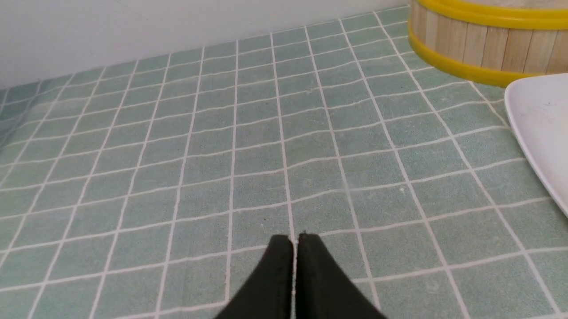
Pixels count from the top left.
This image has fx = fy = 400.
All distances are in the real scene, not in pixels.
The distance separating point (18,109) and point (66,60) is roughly 10 centimetres.
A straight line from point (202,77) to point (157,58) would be 11 centimetres long.
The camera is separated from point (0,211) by 37 centimetres.
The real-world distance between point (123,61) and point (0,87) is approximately 19 centimetres.
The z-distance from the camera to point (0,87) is 58 centimetres.
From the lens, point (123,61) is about 58 centimetres away.
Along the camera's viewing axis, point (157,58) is 57 centimetres out.
